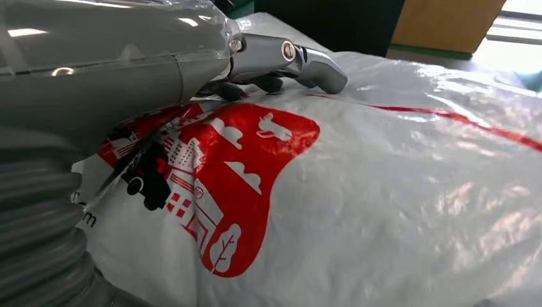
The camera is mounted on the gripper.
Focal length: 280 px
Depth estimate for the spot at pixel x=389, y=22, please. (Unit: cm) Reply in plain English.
Roughly 25.7 cm.
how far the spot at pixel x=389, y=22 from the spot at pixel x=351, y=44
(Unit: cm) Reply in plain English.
Estimated: 3.9 cm.
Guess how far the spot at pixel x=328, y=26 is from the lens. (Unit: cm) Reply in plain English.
The camera is 27.3 cm from the spot at pixel x=328, y=26.
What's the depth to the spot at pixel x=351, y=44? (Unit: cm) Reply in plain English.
I'd say 28.0 cm.
